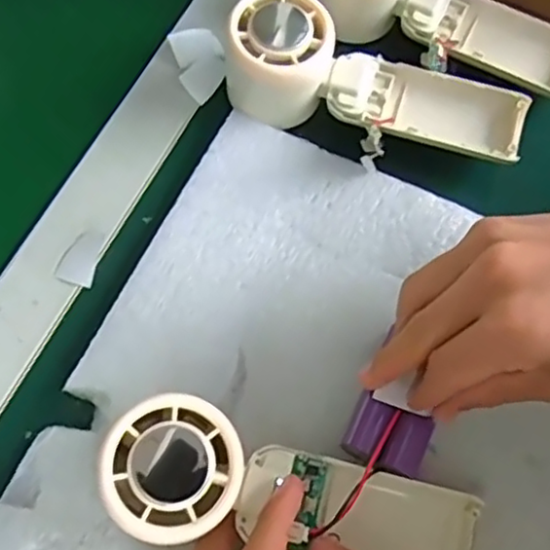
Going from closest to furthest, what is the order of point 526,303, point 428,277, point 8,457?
point 526,303, point 428,277, point 8,457

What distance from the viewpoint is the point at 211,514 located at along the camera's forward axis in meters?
0.26

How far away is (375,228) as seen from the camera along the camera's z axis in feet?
1.16

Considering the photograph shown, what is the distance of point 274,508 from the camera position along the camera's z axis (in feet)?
0.85

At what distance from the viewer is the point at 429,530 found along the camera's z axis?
29.8 cm

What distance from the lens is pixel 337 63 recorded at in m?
0.36

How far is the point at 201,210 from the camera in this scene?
356 mm

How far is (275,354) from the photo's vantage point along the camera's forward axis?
1.085ft

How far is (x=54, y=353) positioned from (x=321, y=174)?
16.8 centimetres

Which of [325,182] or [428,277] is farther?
[325,182]

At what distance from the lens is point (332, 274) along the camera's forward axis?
0.35 meters

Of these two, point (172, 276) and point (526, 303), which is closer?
point (526, 303)

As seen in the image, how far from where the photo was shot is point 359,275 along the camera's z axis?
0.35 meters

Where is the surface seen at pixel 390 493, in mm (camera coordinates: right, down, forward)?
(52, 98, 298)

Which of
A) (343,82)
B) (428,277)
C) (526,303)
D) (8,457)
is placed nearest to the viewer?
(526,303)

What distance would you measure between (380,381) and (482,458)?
6.8 centimetres

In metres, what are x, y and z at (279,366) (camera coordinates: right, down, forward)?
(0.002, 0.045, 0.329)

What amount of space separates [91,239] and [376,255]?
15.0 cm

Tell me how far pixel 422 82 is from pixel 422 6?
0.146ft

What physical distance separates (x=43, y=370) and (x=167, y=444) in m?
0.11

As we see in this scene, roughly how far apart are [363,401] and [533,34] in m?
0.24

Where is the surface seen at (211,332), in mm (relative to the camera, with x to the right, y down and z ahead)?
(-31, 29, 333)
